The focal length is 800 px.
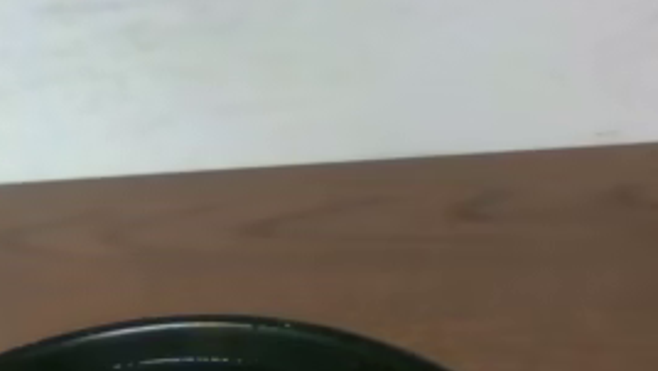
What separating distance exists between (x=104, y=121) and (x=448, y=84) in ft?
0.852

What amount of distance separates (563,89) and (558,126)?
2.7 cm

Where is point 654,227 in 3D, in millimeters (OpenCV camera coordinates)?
(183, 26, 501)

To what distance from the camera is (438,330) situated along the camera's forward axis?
0.422 m

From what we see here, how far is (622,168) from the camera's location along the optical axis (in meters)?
0.577

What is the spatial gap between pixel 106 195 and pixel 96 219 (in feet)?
0.142

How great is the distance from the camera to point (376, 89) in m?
0.604

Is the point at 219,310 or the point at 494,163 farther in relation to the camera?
the point at 494,163

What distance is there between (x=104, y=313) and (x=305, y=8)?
25.9cm

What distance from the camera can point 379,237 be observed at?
518mm

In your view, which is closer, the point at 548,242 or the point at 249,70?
the point at 548,242

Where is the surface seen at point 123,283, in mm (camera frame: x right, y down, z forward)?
(-129, 61, 486)

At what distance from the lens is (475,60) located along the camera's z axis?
23.36 inches

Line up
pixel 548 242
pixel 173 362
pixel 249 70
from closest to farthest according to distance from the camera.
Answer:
1. pixel 173 362
2. pixel 548 242
3. pixel 249 70

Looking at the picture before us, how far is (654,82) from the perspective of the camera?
1.961 feet

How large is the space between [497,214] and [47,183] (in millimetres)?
358

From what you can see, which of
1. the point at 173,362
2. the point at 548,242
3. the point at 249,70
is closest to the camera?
the point at 173,362

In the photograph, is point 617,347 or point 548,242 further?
point 548,242

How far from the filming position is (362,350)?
1.215ft

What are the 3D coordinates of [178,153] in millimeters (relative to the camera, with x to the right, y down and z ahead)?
(-121, -25, 630)

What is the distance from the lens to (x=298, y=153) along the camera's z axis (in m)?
0.626

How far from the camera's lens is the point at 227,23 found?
0.584 metres

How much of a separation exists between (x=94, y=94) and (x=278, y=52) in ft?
0.485
